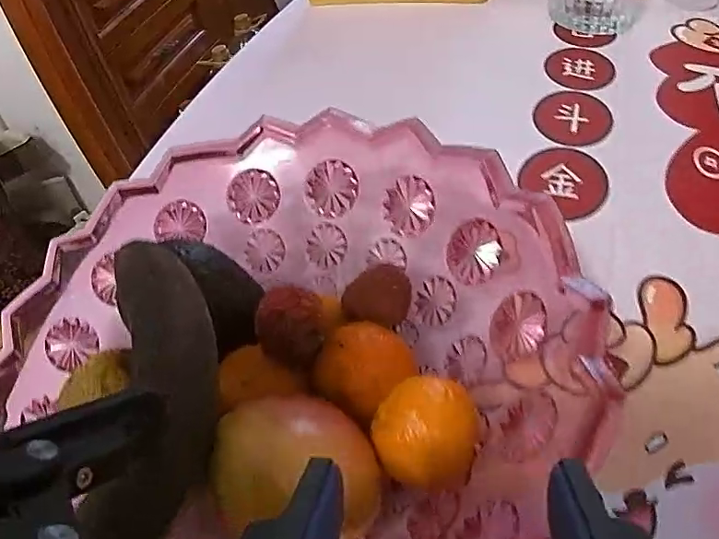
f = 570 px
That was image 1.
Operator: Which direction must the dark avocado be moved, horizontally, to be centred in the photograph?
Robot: Right.
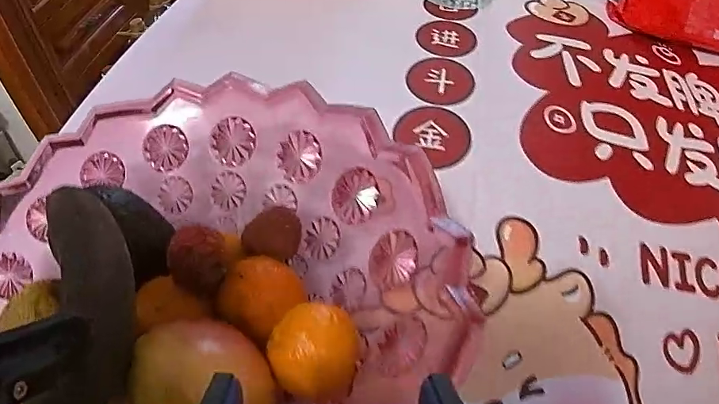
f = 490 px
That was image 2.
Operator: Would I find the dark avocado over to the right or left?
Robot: Left.
